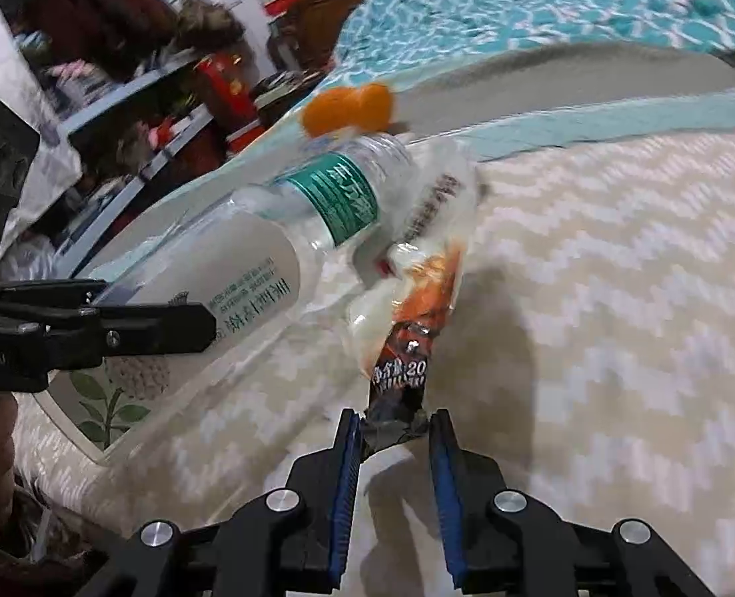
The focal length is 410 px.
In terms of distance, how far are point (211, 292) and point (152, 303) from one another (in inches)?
0.92

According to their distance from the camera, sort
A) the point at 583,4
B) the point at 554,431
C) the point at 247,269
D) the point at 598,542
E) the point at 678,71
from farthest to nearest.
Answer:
the point at 583,4 > the point at 678,71 > the point at 247,269 > the point at 554,431 > the point at 598,542

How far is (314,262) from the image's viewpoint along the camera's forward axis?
0.533ft

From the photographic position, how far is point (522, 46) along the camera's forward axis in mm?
504

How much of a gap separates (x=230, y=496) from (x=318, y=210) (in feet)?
0.412

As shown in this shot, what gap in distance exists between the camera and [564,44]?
0.423 metres

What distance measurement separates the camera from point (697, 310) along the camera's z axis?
0.399ft

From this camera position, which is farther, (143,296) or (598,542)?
(143,296)

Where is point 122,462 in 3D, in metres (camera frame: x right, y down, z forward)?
(-0.150, 0.096, 0.203)

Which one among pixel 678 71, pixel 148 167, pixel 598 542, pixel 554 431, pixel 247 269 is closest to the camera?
pixel 598 542

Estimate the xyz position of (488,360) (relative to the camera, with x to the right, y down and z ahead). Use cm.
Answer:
(4.6, 2.4, 15.2)

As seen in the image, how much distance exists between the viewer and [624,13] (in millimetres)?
559

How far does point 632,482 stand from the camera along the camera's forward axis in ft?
0.310

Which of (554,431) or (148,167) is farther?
(148,167)

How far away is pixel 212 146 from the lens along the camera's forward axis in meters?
2.032

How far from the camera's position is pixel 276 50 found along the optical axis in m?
2.053

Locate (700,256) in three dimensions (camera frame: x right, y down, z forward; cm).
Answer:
(14.6, -2.2, 13.7)

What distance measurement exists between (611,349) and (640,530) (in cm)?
8.7

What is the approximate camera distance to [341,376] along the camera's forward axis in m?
0.180

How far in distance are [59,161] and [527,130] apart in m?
1.363

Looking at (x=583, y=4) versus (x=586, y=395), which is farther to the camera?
(x=583, y=4)

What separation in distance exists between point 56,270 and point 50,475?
3.349 ft

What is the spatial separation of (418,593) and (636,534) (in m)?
0.071
